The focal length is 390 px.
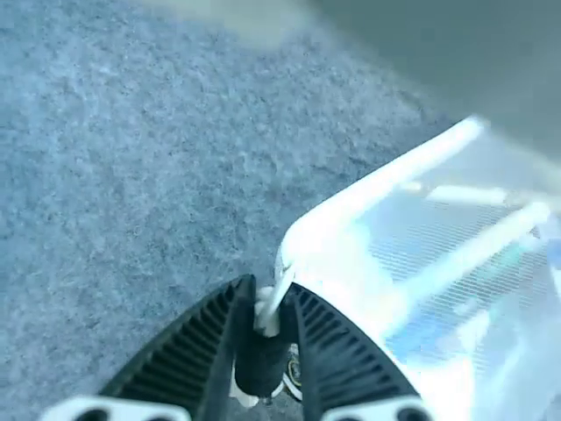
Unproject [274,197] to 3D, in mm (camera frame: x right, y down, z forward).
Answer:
(-10, -8, 235)

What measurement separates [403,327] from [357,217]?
0.059 metres

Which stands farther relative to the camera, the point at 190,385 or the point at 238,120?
the point at 238,120

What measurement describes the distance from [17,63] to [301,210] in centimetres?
20.0

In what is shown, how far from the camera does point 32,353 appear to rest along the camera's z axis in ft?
0.593

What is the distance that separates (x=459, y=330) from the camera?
0.654 ft

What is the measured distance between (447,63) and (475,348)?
0.730ft

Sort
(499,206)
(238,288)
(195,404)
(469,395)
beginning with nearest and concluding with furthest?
(195,404) < (238,288) < (469,395) < (499,206)

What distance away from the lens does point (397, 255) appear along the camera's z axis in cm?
20.5

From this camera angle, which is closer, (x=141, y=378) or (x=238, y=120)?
(x=141, y=378)

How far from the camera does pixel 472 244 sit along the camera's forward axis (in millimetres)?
218

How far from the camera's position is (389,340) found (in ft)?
0.623

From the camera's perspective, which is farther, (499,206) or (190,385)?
(499,206)

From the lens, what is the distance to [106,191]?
221 mm

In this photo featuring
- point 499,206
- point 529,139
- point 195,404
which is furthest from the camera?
point 529,139

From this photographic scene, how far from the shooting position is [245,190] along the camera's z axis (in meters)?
0.235

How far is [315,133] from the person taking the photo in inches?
10.26

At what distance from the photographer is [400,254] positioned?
20.6 cm

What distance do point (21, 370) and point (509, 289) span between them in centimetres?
24.3

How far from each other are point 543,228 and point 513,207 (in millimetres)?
22

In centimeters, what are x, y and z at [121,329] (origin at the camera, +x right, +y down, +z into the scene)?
(-8.2, 5.7, 19.1)

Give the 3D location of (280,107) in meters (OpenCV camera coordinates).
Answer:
(-0.008, -0.070, 0.266)

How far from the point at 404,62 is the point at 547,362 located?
0.224 meters
